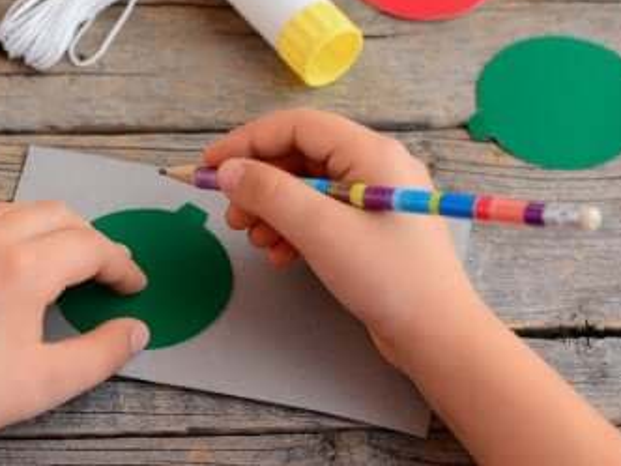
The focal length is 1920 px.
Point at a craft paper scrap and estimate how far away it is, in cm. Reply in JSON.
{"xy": [255, 309], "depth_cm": 74.2}
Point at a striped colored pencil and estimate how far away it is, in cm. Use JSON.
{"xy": [429, 201], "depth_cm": 67.3}
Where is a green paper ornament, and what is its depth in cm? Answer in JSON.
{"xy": [167, 272], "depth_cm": 75.1}
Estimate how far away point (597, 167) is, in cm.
77.8
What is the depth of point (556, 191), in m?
0.772
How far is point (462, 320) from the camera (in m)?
0.699
